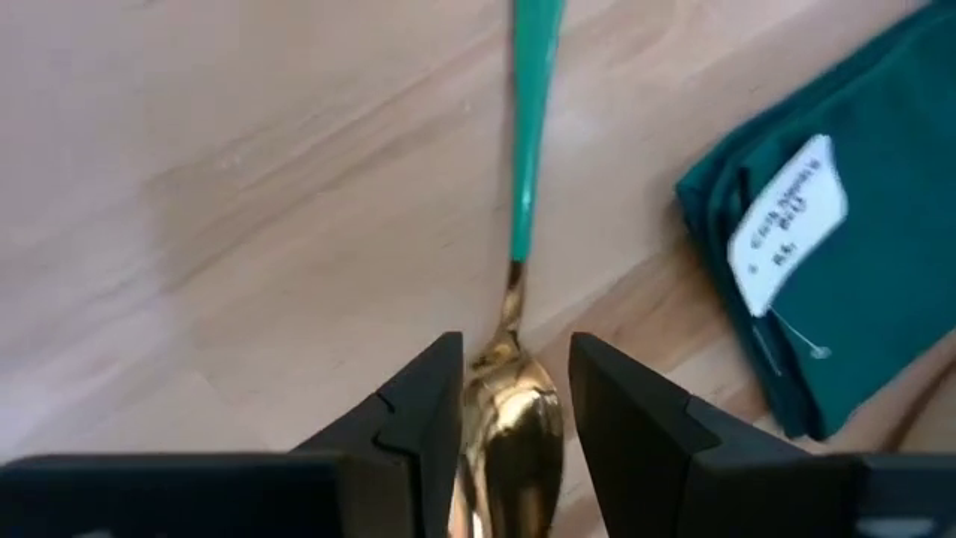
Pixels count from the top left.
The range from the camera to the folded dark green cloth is one hundred seventy-three millimetres.
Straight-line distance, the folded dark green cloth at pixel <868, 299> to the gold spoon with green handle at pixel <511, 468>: one hundred forty-four millimetres.
